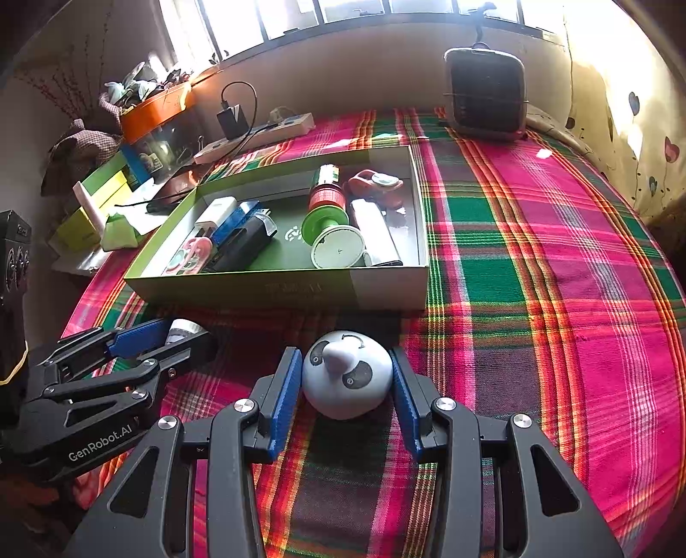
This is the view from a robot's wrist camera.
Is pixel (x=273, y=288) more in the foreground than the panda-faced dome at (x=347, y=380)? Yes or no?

no

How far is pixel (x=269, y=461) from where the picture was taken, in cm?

6.3 centimeters

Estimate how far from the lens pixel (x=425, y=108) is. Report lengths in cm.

40.8 centimeters

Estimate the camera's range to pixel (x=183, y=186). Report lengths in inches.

13.3 inches

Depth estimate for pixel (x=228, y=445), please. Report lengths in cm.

5.8 centimeters

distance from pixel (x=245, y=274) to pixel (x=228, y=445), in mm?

98 millimeters

